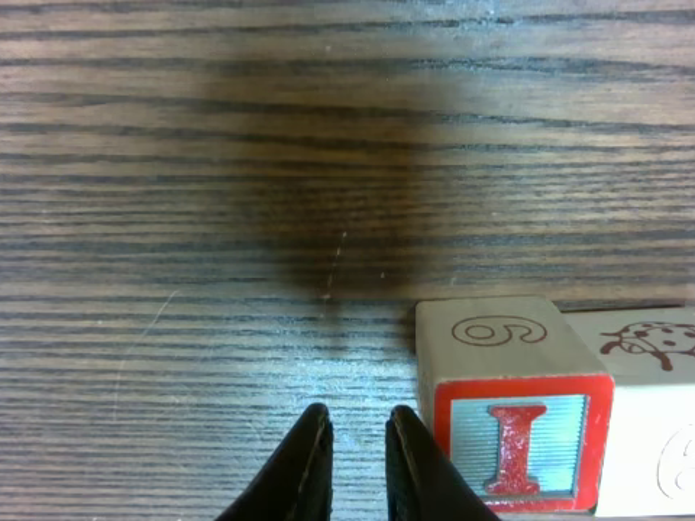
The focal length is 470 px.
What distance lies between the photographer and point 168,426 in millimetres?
119

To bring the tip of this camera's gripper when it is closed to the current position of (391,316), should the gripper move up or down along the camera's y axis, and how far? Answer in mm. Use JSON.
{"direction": "up", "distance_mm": 22}

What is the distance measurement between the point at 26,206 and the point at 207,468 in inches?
3.03

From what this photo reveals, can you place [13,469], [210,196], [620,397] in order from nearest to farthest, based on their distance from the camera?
1. [620,397]
2. [210,196]
3. [13,469]

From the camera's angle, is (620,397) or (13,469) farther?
(13,469)

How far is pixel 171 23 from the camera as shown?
8.8cm

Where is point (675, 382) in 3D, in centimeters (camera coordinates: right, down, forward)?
(5.6, 2.1, 7.8)

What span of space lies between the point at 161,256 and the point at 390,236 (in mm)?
50

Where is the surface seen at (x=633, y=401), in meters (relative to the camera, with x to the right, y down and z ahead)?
(0.049, 0.024, 0.078)

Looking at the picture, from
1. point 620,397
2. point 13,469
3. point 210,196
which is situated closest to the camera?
point 620,397

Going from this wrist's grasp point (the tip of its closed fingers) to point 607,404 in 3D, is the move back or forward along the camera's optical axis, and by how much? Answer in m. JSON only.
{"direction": "back", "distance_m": 0.018}

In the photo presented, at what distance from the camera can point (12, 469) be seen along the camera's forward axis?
0.13m

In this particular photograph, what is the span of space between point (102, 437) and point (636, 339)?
128 millimetres

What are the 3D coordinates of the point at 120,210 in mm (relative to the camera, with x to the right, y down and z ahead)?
(-48, -11, 101)

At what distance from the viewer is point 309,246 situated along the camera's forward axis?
4.00 inches

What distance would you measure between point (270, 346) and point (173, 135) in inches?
2.00

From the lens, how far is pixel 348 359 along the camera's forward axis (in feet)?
0.36

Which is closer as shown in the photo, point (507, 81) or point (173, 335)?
point (507, 81)

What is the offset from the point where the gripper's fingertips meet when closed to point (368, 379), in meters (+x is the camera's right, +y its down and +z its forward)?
(0.003, -0.006, 0.017)

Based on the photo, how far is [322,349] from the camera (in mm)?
110

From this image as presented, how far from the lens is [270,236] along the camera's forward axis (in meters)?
0.10

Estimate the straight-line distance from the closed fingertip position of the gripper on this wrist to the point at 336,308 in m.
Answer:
0.03

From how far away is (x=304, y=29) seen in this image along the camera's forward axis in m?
0.09

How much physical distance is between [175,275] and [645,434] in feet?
0.32

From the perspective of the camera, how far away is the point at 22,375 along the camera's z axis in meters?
0.12

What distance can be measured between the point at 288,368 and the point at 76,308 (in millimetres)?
51
